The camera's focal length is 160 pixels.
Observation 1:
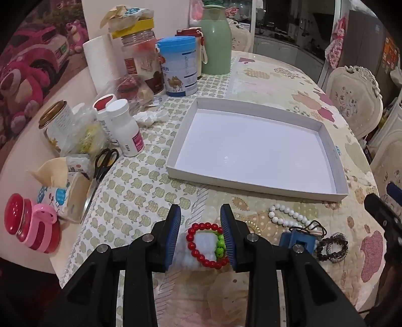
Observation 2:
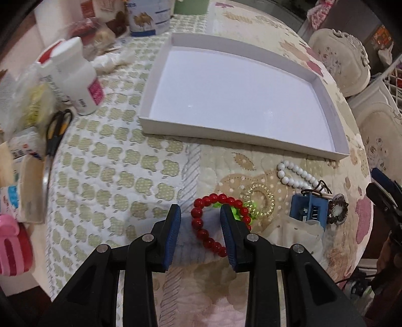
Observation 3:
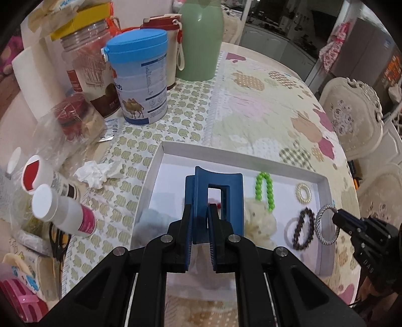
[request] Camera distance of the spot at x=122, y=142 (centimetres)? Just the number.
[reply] 26.0
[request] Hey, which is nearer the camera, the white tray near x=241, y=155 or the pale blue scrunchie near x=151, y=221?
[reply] pale blue scrunchie
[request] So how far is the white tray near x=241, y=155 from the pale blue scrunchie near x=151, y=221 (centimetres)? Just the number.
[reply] 16.6
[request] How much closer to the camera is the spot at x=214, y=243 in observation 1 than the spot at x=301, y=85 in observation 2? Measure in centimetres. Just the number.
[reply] 7.6
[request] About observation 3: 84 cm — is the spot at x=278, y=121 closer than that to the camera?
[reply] yes
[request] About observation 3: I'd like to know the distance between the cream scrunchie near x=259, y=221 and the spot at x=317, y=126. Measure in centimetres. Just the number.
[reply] 40.1
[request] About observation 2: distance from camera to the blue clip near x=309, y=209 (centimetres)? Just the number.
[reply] 14.6
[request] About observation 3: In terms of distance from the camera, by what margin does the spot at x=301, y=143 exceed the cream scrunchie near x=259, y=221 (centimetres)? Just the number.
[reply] 13.2
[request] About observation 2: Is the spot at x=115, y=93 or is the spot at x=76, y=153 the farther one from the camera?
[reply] spot at x=115, y=93
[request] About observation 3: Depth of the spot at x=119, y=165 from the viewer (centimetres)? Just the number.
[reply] 22.1
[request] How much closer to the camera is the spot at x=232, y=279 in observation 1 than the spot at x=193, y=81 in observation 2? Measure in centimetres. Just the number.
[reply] 6.3
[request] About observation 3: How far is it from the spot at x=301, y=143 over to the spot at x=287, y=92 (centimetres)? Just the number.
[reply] 23.7
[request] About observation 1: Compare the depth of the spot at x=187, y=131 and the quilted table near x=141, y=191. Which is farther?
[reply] spot at x=187, y=131
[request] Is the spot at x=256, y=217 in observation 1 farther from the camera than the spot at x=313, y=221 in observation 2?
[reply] yes
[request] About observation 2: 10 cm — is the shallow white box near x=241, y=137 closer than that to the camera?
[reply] no
